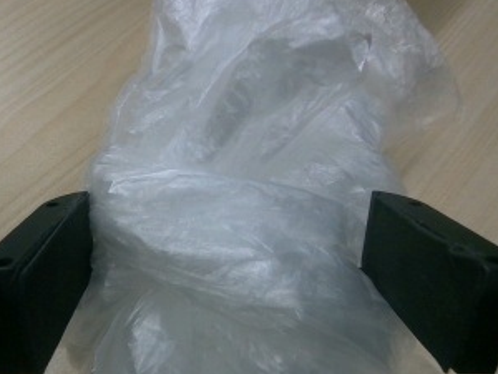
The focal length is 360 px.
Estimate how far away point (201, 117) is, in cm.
12.4
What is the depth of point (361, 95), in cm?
13.5
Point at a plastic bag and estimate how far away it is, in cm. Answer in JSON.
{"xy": [291, 73], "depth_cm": 13.3}
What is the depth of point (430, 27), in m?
0.193
